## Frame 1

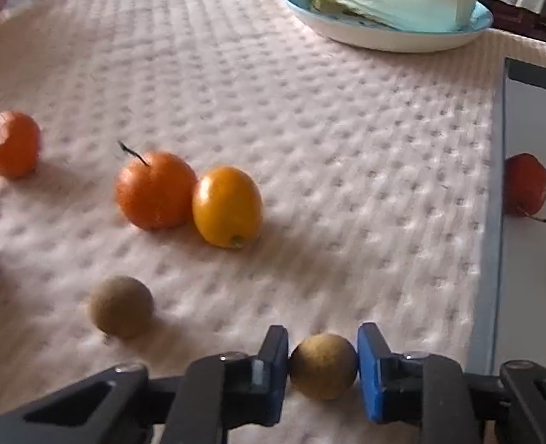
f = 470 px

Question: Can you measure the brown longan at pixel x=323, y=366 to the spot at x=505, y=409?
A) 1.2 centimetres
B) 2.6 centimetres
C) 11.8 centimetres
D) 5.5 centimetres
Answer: D

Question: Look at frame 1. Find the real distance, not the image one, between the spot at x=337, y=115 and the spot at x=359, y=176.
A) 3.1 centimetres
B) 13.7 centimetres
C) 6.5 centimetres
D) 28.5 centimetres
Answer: C

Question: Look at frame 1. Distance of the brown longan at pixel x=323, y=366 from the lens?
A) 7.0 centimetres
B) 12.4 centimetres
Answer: B

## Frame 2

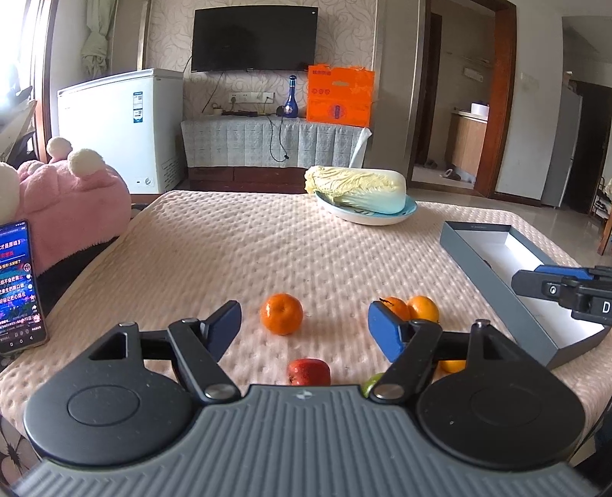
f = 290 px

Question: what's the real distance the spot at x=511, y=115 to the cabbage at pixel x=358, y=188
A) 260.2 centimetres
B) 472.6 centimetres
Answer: A

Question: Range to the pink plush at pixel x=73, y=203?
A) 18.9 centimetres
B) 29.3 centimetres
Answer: B

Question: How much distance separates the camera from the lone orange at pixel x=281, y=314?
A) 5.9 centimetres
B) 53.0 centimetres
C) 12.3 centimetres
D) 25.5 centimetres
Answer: D

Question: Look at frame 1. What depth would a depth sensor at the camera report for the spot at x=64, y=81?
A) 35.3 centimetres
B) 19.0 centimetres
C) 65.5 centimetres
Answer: A

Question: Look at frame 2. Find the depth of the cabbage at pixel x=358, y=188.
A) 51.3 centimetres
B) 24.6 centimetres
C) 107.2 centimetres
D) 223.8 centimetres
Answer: A

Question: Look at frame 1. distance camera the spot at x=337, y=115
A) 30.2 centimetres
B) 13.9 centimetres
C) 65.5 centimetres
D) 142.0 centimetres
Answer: A

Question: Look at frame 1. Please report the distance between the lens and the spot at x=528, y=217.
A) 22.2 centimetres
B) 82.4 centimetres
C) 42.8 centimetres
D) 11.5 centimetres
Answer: A

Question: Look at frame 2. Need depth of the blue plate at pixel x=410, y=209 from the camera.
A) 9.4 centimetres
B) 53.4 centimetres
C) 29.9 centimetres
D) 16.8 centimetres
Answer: B

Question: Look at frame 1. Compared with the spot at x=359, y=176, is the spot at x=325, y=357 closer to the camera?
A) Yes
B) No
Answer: A

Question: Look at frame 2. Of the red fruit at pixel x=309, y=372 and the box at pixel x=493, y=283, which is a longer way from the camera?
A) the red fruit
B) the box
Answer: B

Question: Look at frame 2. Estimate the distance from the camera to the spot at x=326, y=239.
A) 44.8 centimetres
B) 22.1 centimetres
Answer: A

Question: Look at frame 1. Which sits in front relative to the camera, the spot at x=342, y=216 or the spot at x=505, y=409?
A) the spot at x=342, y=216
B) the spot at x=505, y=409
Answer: B

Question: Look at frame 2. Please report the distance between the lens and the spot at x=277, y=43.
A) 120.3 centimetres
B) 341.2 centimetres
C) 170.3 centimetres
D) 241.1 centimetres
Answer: C

